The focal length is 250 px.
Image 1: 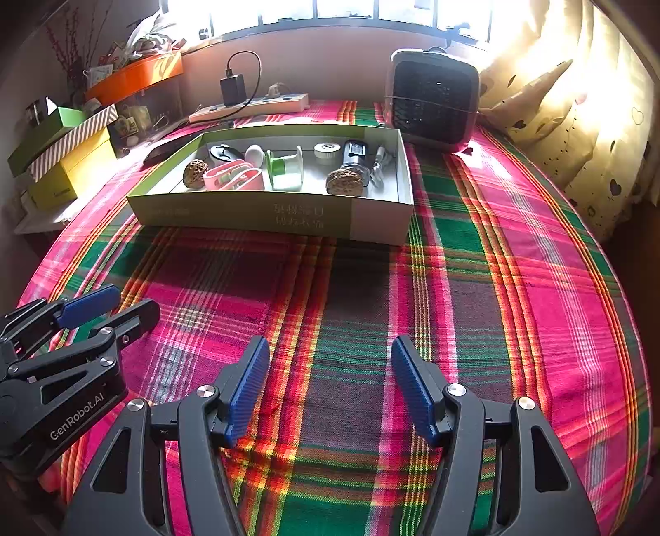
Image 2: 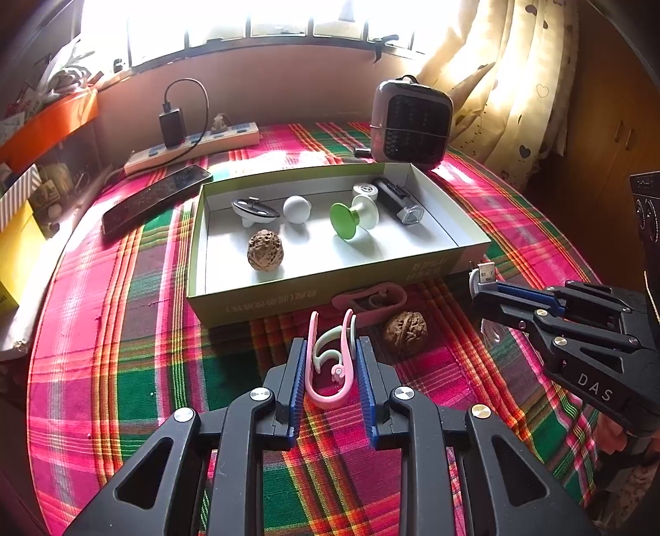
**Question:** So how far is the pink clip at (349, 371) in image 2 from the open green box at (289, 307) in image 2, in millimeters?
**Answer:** 76 millimeters

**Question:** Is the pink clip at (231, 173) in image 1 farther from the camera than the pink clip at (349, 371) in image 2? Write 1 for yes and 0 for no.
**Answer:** 1

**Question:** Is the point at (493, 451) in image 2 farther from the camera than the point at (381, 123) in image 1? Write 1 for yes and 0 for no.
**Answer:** 0

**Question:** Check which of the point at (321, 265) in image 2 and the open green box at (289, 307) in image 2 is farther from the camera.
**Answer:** the point at (321, 265) in image 2

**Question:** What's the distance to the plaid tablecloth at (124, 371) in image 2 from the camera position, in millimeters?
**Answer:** 130 millimeters

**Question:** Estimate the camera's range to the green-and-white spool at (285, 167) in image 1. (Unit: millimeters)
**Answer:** 204 millimeters

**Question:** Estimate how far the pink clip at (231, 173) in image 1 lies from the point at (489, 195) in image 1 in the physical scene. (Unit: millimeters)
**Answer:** 261 millimeters

